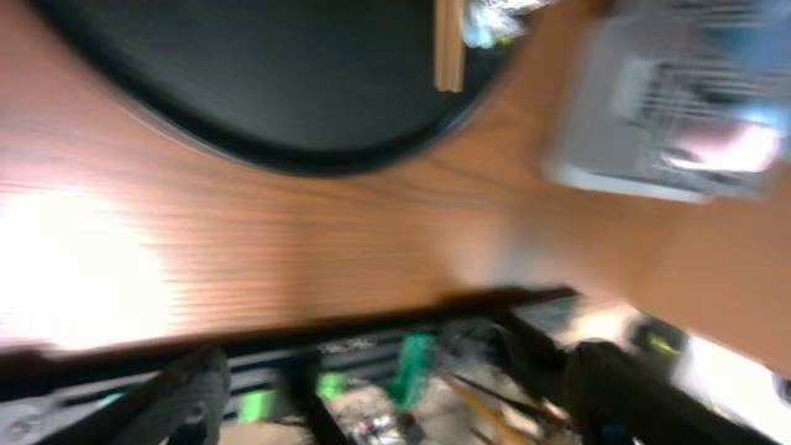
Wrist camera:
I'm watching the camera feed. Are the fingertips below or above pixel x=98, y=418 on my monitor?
above
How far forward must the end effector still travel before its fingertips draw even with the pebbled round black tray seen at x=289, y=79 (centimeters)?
approx. 19.4 cm
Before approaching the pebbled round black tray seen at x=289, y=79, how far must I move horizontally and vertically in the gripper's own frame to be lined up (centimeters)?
left: 6.8 cm; up: 4.2 cm
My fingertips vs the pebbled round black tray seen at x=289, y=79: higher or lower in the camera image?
lower
